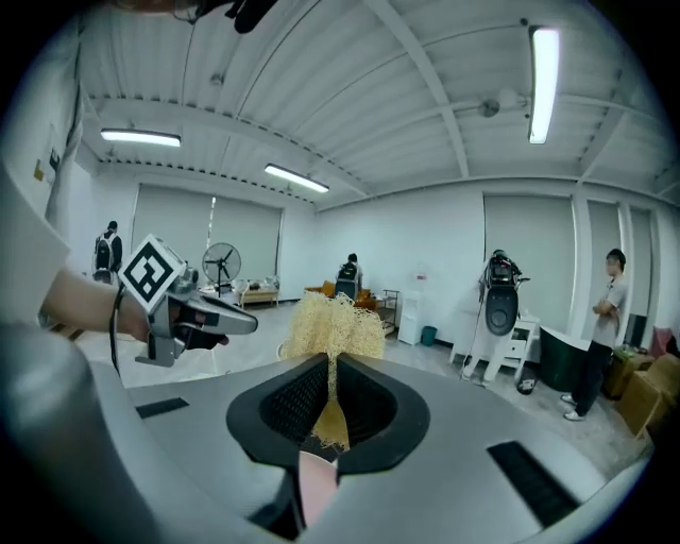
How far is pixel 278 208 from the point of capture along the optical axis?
143.66 inches

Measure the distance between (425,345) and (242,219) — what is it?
169.09 inches

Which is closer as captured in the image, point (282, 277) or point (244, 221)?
point (244, 221)

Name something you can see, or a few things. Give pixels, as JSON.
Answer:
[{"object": "sponge", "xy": [335, 324]}]

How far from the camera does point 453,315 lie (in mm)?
2140

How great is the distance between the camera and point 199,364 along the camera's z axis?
1297 mm

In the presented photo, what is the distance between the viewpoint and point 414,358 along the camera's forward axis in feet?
6.194

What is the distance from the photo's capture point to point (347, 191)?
3.340 metres

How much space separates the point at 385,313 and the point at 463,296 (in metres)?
1.255

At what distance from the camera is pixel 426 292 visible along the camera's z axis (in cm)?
244.4

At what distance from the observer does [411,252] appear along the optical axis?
262.4 centimetres

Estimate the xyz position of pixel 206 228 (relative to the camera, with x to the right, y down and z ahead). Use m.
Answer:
(-2.678, -0.898, 2.677)

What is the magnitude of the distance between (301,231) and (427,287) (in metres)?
3.166

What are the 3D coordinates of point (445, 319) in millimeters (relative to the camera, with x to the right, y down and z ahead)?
(1690, 729, 2213)

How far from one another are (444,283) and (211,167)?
14.655ft

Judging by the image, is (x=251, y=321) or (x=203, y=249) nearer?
(x=251, y=321)

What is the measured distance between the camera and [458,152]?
1.391 m

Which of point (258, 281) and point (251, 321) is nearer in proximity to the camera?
point (251, 321)
